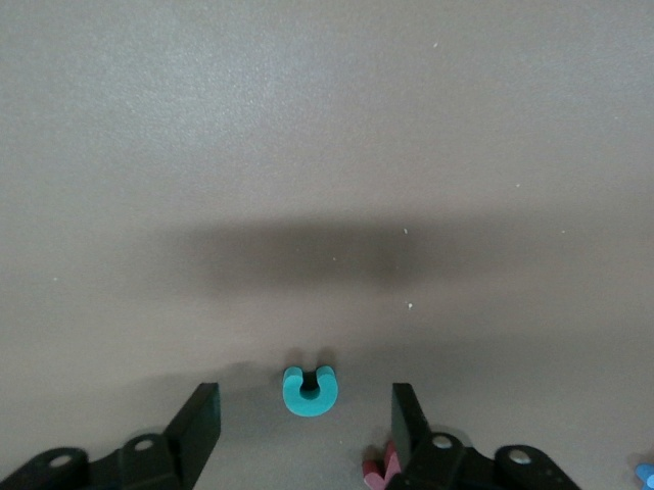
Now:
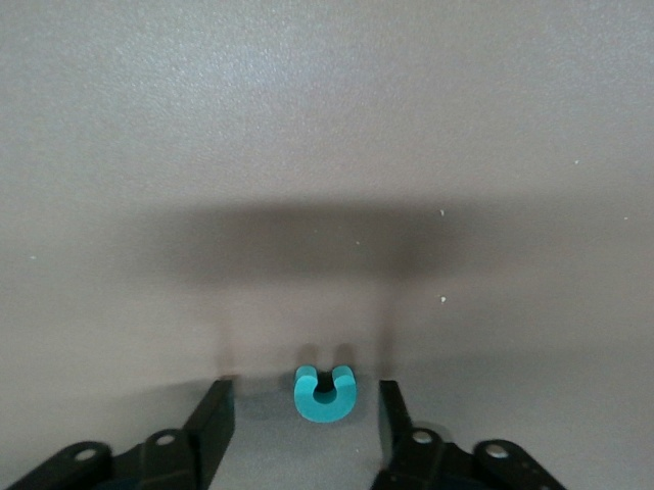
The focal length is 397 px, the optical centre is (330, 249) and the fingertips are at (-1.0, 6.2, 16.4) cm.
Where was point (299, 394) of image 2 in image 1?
[287, 392]
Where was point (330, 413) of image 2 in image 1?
[315, 408]
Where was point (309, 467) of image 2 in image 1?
[298, 458]
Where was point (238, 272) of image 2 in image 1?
[232, 286]
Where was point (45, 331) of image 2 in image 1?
[64, 342]
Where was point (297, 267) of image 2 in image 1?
[283, 281]
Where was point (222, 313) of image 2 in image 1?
[218, 323]
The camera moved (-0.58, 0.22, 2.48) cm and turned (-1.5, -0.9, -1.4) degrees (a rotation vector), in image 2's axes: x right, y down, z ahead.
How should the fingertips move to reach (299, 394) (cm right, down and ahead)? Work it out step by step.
Same point in image 1: (287, 392)
Lens distortion: small
Corrected for the turn = (287, 392) rotated by (1.5, 0.9, 1.4) degrees = (290, 379)
Disparity in y = 379 - 394 = -15 px
Pixels from centre = 379 - 249 = 130 px
Depth = (focal length · move down - pixels from centre · move ahead) / disparity = (397 · 0.22 - 130 · 2.48) / (-15) = (87.34 - 322.4) / (-15) = -235.06 / (-15) = 15.7 cm
Right of the camera = (x - centre x) · depth / focal length = (299 - 330) · 15.7 / 397 = -1.2 cm
Down from the camera = (y - centre y) · depth / focal length = (394 - 249) · 15.7 / 397 = 5.7 cm
From the fingertips = (right, down, depth) - fingertips = (-1.2, 5.7, 15.7) - (-1.0, 6.2, 16.4) = (-0.2, -0.5, -0.7) cm
Between the fingers? yes
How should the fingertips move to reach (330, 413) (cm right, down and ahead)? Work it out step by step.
Same point in image 1: (315, 408)
Lens distortion: small
Corrected for the turn = (315, 408) rotated by (1.5, 0.9, 1.4) degrees = (318, 396)
Disparity in y = 396 - 413 = -17 px
Pixels from centre = 396 - 249 = 147 px
Depth = (focal length · move down - pixels from centre · move ahead) / disparity = (397 · 0.22 - 147 · 2.48) / (-17) = (87.34 - 364.56) / (-17) = -277.22 / (-17) = 16.3 cm
Right of the camera = (x - centre x) · depth / focal length = (330 - 330) · 16.3 / 397 = 0.0 cm
Down from the camera = (y - centre y) · depth / focal length = (413 - 249) · 16.3 / 397 = 6.7 cm
From the fingertips = (right, down, depth) - fingertips = (0.0, 6.7, 16.3) - (-1.0, 6.2, 16.4) = (1.0, 0.5, -0.1) cm
Between the fingers? yes
